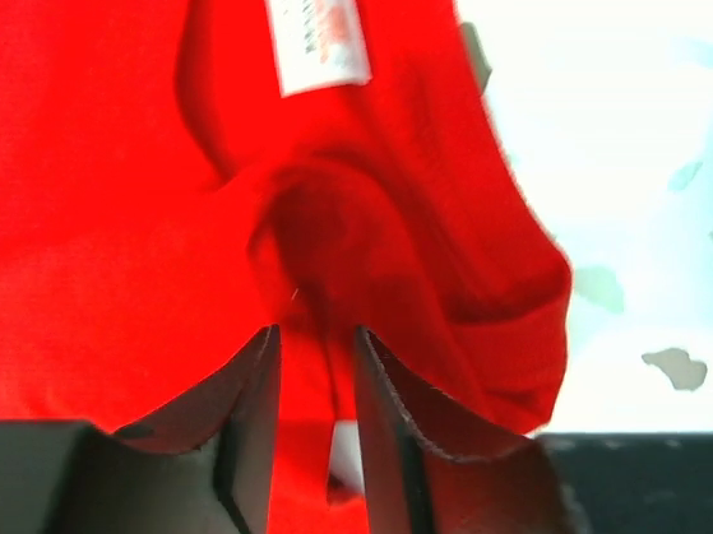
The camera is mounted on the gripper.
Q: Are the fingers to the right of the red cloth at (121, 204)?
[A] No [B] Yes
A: B
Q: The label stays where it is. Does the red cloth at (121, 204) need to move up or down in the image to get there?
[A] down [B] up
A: B
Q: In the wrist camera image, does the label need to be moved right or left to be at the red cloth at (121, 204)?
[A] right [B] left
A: B
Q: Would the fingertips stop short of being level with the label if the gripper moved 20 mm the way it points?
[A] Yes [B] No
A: A
